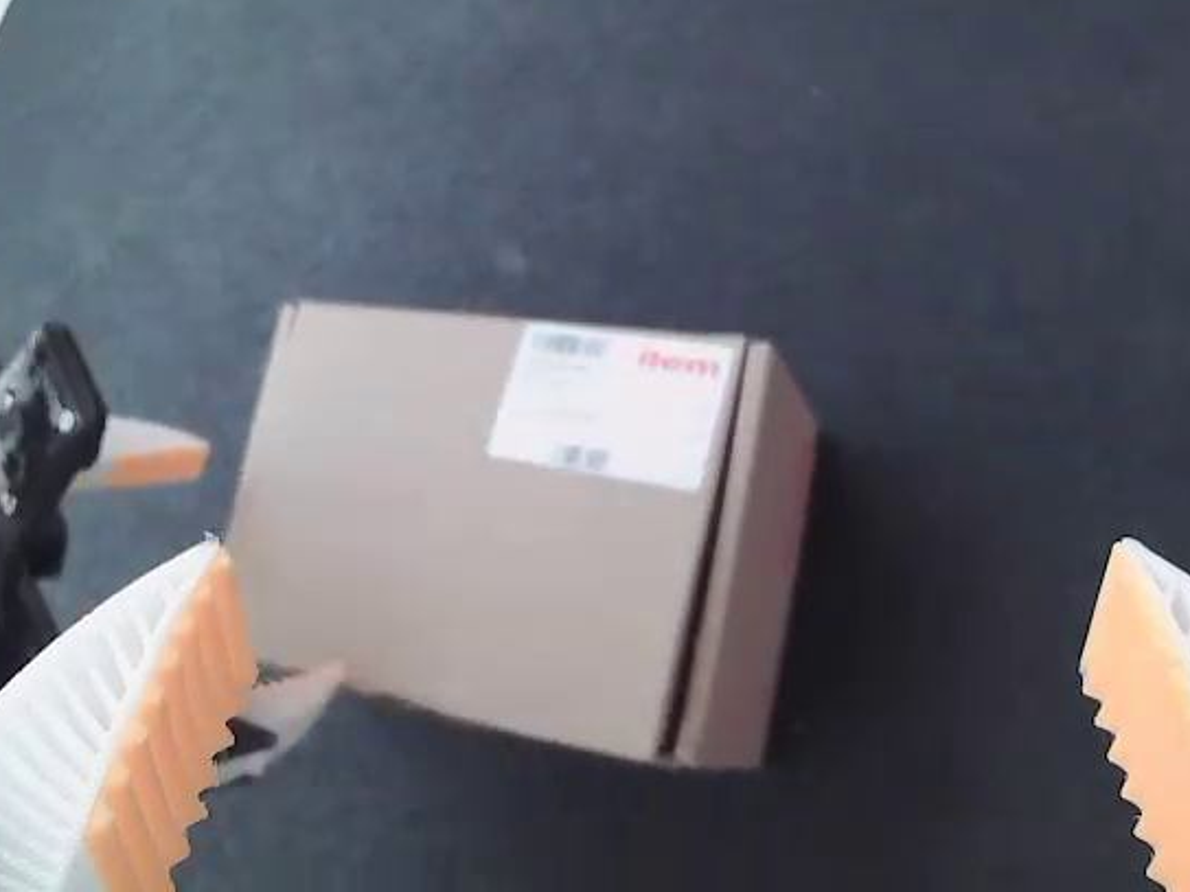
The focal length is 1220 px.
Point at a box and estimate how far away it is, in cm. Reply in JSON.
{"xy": [516, 520], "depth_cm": 35.8}
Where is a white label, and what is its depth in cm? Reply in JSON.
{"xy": [608, 402], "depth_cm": 36.0}
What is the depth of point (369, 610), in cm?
36.4
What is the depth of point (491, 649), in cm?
34.7
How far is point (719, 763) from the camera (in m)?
0.350
